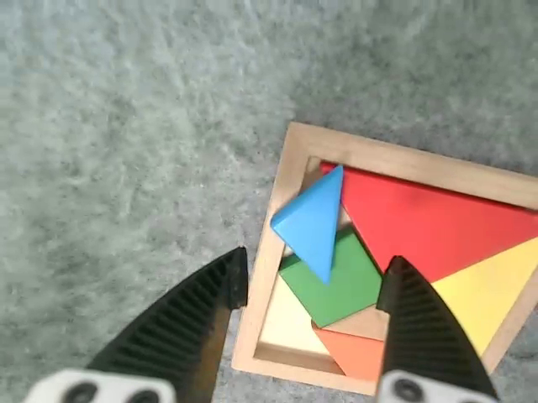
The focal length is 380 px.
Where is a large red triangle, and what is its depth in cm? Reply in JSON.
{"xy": [420, 222], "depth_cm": 14.8}
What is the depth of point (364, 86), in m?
0.14
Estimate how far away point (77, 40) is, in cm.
13.5
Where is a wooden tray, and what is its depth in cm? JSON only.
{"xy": [294, 168], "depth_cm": 14.3}
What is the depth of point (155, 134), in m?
0.15
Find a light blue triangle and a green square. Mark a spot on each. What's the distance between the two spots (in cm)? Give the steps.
Light blue triangle: at (313, 220), depth ≈ 14.3 cm
Green square: at (345, 290), depth ≈ 16.1 cm
Offset across the image ≈ 3.4 cm
Depth offset = 16.1 − 14.3 = 1.8 cm
Total distance = √(offset across the image² + depth offset²) = √(3.4² + 1.8²) = 3.8 cm
